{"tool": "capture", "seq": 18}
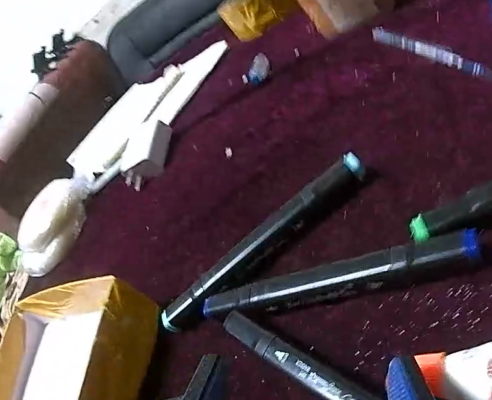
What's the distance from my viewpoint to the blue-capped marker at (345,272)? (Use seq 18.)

16.3 cm

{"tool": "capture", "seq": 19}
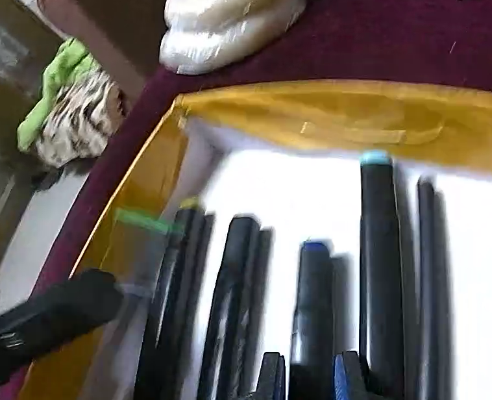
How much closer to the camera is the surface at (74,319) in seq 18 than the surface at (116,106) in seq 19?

112.2 cm

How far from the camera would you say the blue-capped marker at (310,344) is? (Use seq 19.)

12.0 cm

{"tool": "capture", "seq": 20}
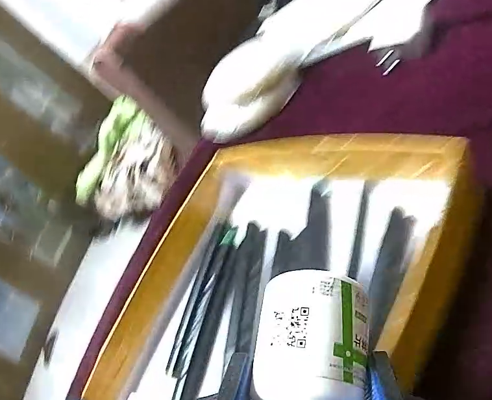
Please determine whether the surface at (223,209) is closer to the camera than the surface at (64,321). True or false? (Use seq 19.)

False

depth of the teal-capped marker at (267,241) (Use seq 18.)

21.3 cm

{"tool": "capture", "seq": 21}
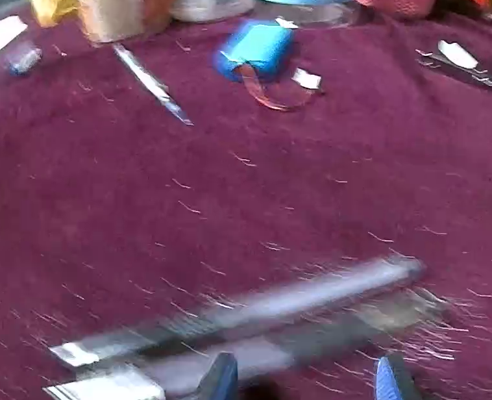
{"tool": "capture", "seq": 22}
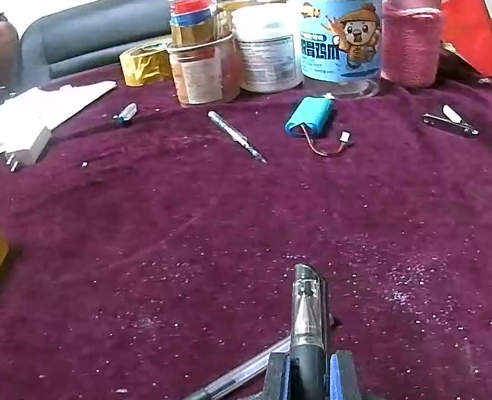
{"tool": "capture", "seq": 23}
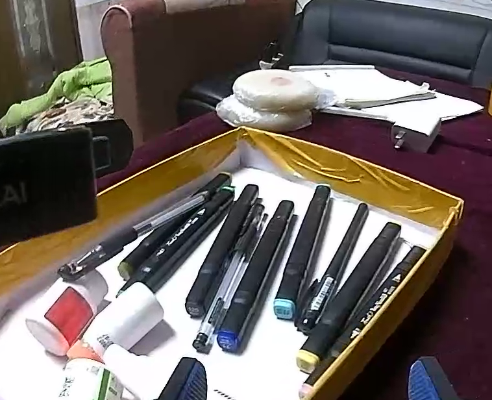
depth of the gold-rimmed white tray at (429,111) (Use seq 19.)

11.8 cm

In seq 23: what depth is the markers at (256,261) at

26.4 cm

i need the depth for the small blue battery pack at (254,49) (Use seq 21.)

25.1 cm

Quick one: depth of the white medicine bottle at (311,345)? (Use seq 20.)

10.2 cm

